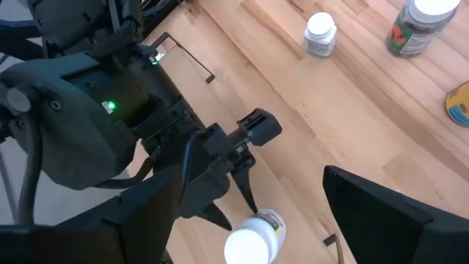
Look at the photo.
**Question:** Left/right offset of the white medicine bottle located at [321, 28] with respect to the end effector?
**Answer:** Right: 0.132 m

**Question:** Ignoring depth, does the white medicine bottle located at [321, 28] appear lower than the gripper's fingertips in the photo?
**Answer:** No

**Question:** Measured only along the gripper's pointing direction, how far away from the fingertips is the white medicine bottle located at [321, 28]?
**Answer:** 0.324 m

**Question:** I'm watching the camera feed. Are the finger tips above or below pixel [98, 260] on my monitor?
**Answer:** Above

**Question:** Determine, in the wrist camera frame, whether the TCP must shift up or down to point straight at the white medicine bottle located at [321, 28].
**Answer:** Up

